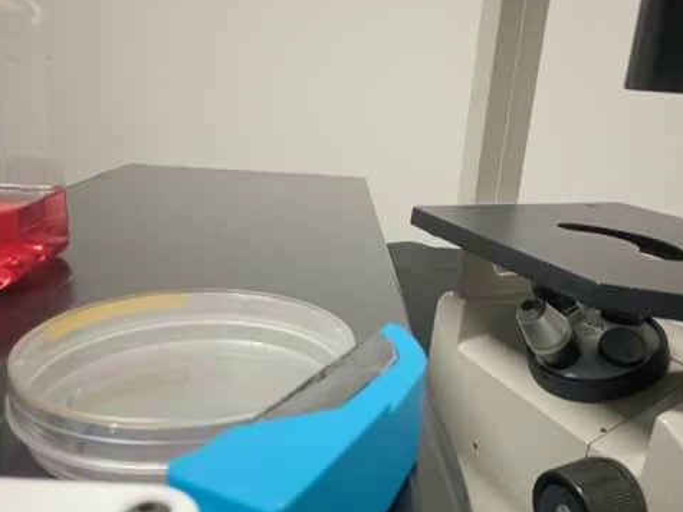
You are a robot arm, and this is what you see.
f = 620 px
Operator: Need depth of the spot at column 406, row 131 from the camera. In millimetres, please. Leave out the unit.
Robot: 1011
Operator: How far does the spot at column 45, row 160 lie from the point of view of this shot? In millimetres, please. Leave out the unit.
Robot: 292
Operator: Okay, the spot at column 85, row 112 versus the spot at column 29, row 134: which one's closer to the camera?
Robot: spot at column 29, row 134
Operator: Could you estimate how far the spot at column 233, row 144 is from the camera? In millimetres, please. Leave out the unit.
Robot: 1034
